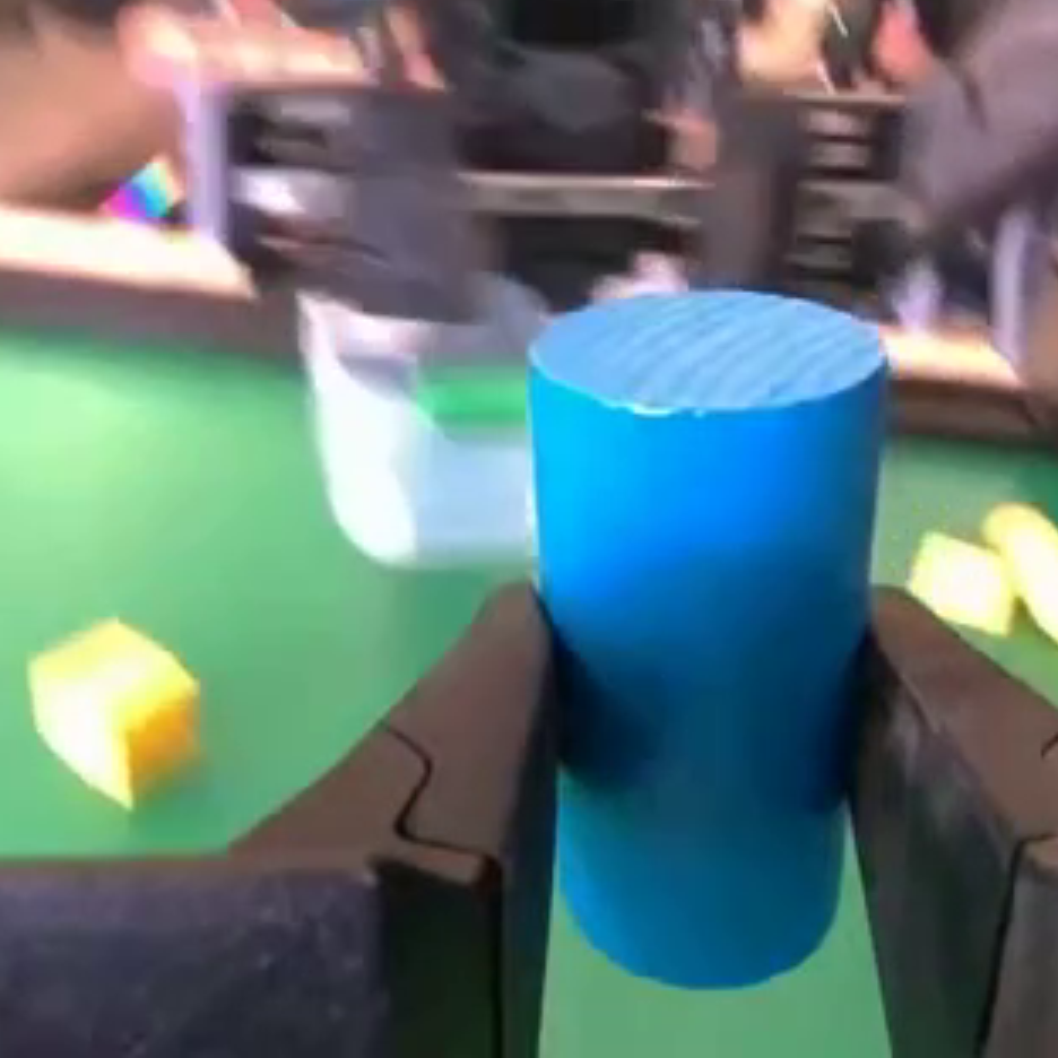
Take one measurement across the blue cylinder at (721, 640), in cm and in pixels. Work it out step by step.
Real size ≈ 2.6 cm
Edge pixels: (554, 640), (863, 640)
Size in pixels = 863 − 554 = 309 px
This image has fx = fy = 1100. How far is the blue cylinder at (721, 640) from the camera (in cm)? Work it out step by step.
Distance = focal length × real size ÷ size in pixels = 1100 × 2.6 ÷ 309 = 9.3 cm
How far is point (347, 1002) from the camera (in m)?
0.041
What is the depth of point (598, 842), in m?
0.098
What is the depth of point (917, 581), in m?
0.492
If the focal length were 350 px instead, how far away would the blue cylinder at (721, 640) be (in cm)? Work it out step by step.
Distance = focal length × real size ÷ size in pixels = 350 × 2.6 ÷ 309 = 2.9 cm
